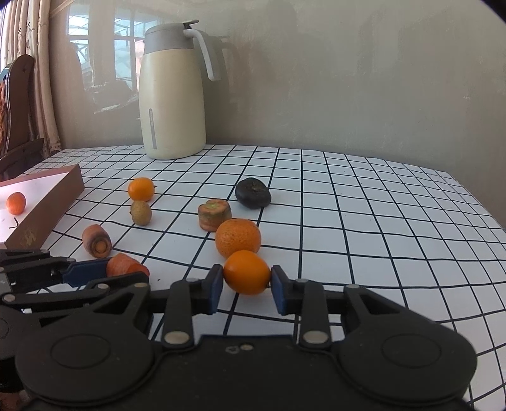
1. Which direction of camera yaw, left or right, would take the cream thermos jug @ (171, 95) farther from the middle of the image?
right
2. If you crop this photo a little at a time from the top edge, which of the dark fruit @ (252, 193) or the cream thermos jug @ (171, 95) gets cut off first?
the cream thermos jug
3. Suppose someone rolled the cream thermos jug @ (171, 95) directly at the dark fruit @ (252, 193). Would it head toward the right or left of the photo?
right
